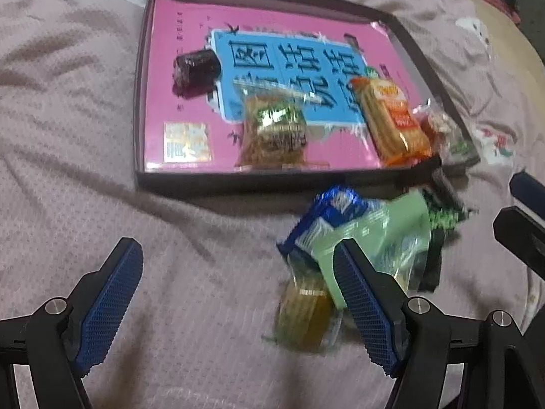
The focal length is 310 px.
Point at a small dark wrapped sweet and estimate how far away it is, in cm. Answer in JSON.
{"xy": [196, 68], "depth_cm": 22.3}
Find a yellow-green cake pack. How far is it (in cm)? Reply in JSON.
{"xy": [305, 312], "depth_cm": 15.0}
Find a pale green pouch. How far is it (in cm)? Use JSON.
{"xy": [380, 236], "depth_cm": 15.0}
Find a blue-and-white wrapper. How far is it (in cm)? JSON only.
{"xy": [323, 214], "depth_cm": 18.5}
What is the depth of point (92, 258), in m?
0.15
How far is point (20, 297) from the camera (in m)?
0.13
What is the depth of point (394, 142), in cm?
23.1
